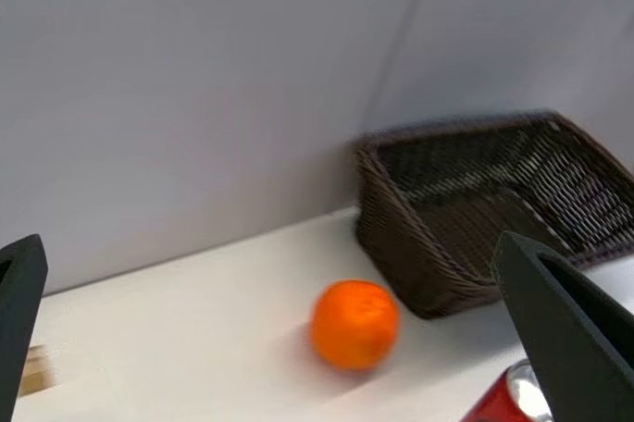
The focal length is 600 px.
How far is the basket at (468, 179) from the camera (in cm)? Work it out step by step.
Physical size ≈ 29.1 cm
Edges: (358, 239), (619, 164)
Size in the image = √((619 - 358)² + (239 - 164)²) = 272 px
Distance from the camera = focal length × physical size / size in the image = 600 × 29.1 / 272 = 64.2 cm
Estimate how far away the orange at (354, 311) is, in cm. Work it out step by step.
Physical size ≈ 7.5 cm
Edges: (354, 280), (354, 369)
Size in the image = 369 - 280 = 89 px
Distance from the camera = focal length × physical size / size in the image = 600 × 7.5 / 89 = 50.6 cm
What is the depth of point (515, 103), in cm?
67.2
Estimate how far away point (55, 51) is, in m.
0.366
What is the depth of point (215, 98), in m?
0.457
